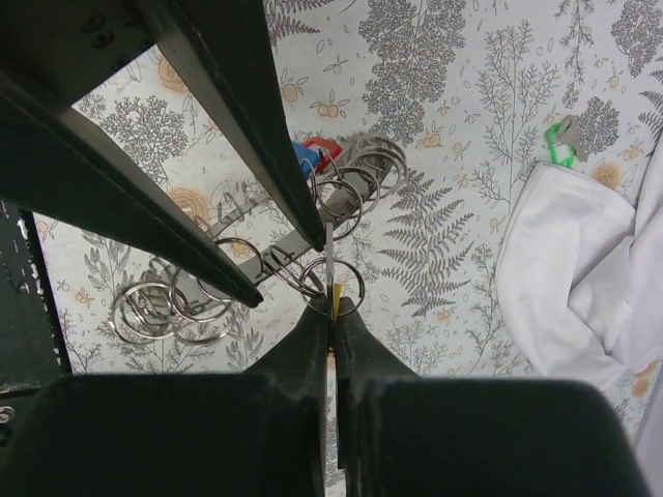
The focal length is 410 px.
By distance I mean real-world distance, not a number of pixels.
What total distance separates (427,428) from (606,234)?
0.49 m

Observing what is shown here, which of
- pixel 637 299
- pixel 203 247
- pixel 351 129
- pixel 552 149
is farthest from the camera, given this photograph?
pixel 637 299

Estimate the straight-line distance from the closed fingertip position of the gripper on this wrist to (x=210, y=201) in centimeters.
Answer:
21.5

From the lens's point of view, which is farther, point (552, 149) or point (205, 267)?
point (552, 149)

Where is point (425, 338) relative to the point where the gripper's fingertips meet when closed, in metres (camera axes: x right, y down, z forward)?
(0.097, 0.072, 0.284)

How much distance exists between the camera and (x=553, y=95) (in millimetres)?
367

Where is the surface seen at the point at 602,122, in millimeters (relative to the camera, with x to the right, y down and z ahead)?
(260, -127, 390)

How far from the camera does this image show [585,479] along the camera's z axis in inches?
1.14

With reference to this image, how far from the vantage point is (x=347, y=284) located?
387mm

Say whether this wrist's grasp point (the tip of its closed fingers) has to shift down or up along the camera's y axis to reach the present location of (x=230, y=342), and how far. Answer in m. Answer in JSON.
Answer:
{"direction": "down", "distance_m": 0.065}

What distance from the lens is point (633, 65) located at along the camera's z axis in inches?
14.80

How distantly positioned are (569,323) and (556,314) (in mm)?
18

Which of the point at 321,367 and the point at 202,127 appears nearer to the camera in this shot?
the point at 321,367

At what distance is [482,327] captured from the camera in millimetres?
446

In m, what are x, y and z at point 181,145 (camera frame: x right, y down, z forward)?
(-0.117, -0.083, 0.309)

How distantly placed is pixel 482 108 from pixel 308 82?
0.513ft

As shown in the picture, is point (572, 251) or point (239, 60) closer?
point (239, 60)

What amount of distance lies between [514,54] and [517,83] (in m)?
0.02

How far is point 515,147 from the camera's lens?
14.85 inches

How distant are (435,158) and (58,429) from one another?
0.36m

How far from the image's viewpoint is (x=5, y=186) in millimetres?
69

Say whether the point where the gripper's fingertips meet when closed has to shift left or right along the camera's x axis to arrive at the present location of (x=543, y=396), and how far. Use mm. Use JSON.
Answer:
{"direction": "right", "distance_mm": 18}

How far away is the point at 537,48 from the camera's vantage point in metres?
0.35

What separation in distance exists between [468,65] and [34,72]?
32.7 cm

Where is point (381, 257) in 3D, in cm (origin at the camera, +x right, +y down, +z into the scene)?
(4.4, 0.4, 38.5)

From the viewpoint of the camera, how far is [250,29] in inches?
3.06

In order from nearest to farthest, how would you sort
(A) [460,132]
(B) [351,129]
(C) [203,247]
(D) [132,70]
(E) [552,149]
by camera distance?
(C) [203,247] → (D) [132,70] → (B) [351,129] → (A) [460,132] → (E) [552,149]
